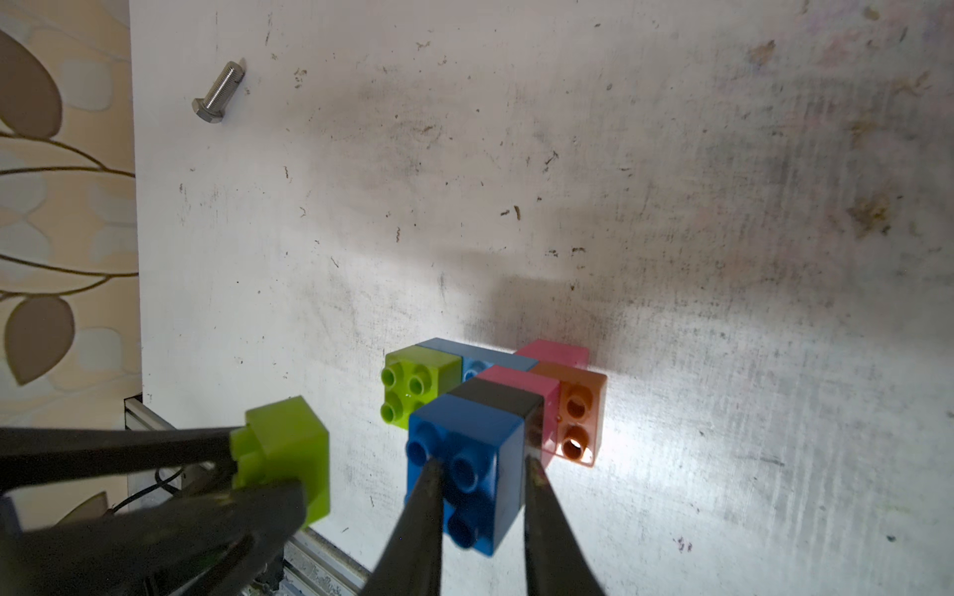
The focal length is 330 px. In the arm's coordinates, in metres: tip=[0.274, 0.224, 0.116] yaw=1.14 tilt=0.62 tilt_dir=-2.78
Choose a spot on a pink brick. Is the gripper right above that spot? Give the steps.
Pink brick: at (518, 379)
Going straight down, the gripper lands at: (486, 481)
Gap right in the image ≈ -0.009 m, after correcting for the viewing angle (in raw pixels, the point is right of the landing spot)
Gap up in the image ≈ 0.015 m
Image right, in the arm's axes = (cos(yaw), sin(yaw)) = (cos(1.14), sin(1.14)) = (0.418, 0.909)
Image up, in the arm's axes = (-sin(yaw), cos(yaw)) = (-0.909, 0.418)
Move = gap right × image right + gap up × image up = -0.009 × (0.418, 0.909) + 0.015 × (-0.909, 0.418) = (-0.017, -0.002) m
New position = tip + move = (0.274, 0.224) + (-0.017, -0.002) = (0.257, 0.222) m
Length of the move = √((-0.017)² + (-0.002)²) = 0.017 m
Lined up (within 0.02 m)? 0.017 < 0.02, so yes
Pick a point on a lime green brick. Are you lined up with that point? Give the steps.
Lime green brick: at (422, 371)
Going straight down, the gripper lands at: (486, 481)
Gap right in the image ≈ -0.060 m
Gap up in the image ≈ 0.011 m
Image right, in the arm's axes = (cos(yaw), sin(yaw)) = (cos(1.14), sin(1.14)) = (0.418, 0.909)
Image up, in the arm's axes = (-sin(yaw), cos(yaw)) = (-0.909, 0.418)
Move = gap right × image right + gap up × image up = -0.060 × (0.418, 0.909) + 0.011 × (-0.909, 0.418) = (-0.035, -0.050) m
New position = tip + move = (0.274, 0.224) + (-0.035, -0.050) = (0.239, 0.174) m
Length of the move = √((-0.035)² + (-0.050)²) = 0.061 m
Lined up (within 0.02 m)? 0.061 ≥ 0.02, so no
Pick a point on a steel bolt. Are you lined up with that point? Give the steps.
Steel bolt: at (210, 108)
Going straight down, the gripper lands at: (486, 481)
Gap right in the image ≈ -0.370 m
Gap up in the image ≈ 0.212 m
Image right, in the arm's axes = (cos(yaw), sin(yaw)) = (cos(1.14), sin(1.14)) = (0.418, 0.909)
Image up, in the arm's axes = (-sin(yaw), cos(yaw)) = (-0.909, 0.418)
Move = gap right × image right + gap up × image up = -0.370 × (0.418, 0.909) + 0.212 × (-0.909, 0.418) = (-0.347, -0.248) m
New position = tip + move = (0.274, 0.224) + (-0.347, -0.248) = (-0.073, -0.024) m
Length of the move = √((-0.347)² + (-0.248)²) = 0.427 m
Lined up (within 0.02 m)? 0.427 ≥ 0.02, so no
